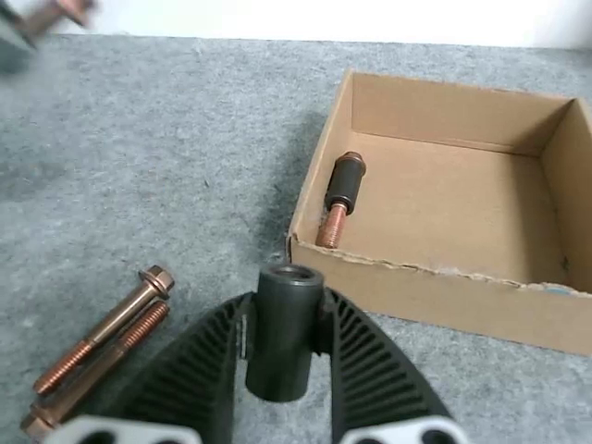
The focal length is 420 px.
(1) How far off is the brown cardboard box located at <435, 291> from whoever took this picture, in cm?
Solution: The brown cardboard box located at <435, 291> sits about 18.5 centimetres away.
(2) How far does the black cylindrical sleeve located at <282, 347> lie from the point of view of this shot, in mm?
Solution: Roughly 109 millimetres from the viewpoint.
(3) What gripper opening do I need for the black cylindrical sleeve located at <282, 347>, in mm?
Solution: 21 millimetres or so.
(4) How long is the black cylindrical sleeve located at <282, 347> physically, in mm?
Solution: Approximately 37 millimetres.
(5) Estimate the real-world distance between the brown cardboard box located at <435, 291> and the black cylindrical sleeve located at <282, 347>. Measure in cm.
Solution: Approximately 9.9 centimetres.
